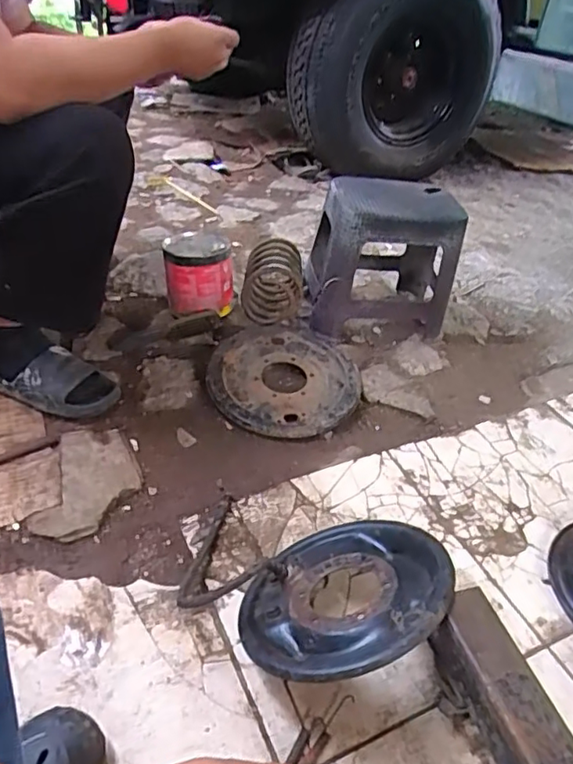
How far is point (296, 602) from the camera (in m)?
0.721
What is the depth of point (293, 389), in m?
1.175
